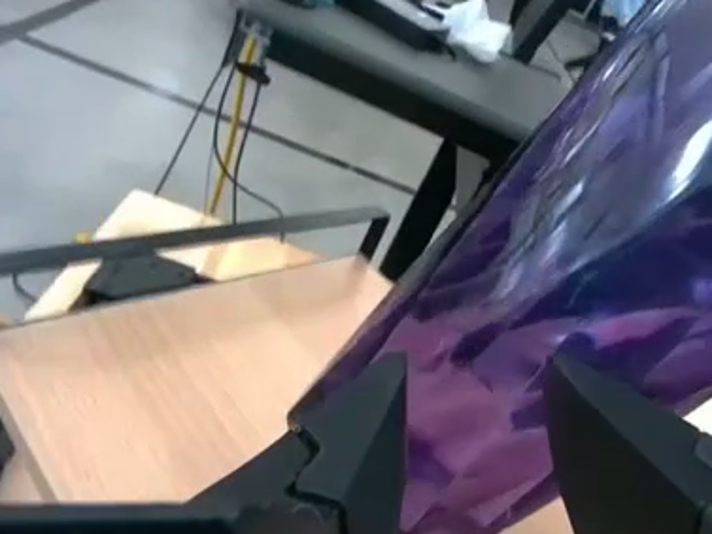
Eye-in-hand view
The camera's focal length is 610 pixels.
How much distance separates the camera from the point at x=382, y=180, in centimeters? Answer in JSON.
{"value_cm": 247.0}

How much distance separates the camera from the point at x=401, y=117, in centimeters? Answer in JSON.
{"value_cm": 73.4}

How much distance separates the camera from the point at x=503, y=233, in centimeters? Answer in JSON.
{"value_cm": 12.9}

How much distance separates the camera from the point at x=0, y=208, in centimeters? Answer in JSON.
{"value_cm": 170.9}

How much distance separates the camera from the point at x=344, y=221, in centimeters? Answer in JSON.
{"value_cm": 32.8}

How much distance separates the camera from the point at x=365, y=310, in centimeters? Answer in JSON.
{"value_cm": 32.8}

